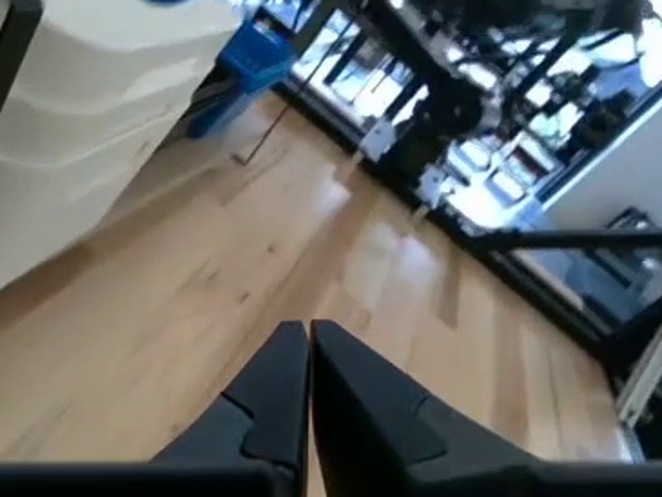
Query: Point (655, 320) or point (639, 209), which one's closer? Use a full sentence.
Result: Of the two, point (639, 209) and point (655, 320), the one nearest the camera is point (655, 320).
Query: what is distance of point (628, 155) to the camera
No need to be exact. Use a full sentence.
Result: From the lens, point (628, 155) is about 4227 mm away.
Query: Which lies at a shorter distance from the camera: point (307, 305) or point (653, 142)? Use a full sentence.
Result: Of point (307, 305) and point (653, 142), the one in front from the camera's view is point (307, 305).
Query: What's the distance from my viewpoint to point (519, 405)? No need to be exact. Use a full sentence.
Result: The distance between the camera and point (519, 405) comes out to 590 mm.
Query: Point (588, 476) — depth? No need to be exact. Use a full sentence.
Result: The depth of point (588, 476) is 38 mm.
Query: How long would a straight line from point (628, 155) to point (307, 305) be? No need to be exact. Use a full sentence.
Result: Point (628, 155) and point (307, 305) sit about 4315 mm from each other.
